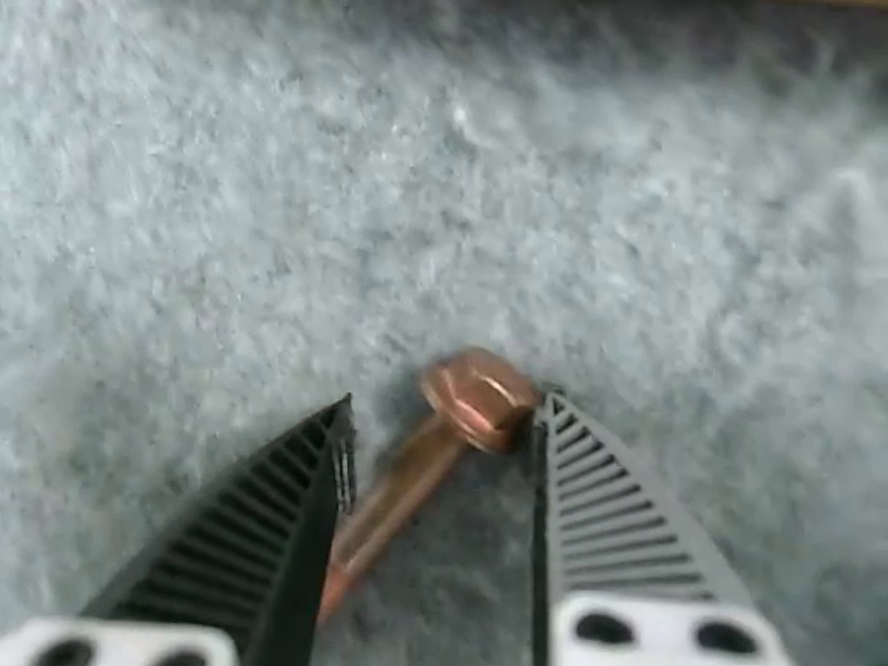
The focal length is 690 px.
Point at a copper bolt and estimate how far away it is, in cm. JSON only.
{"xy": [477, 394], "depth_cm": 10.2}
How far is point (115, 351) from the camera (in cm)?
13.2
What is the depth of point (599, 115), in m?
0.105
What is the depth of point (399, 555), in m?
0.116
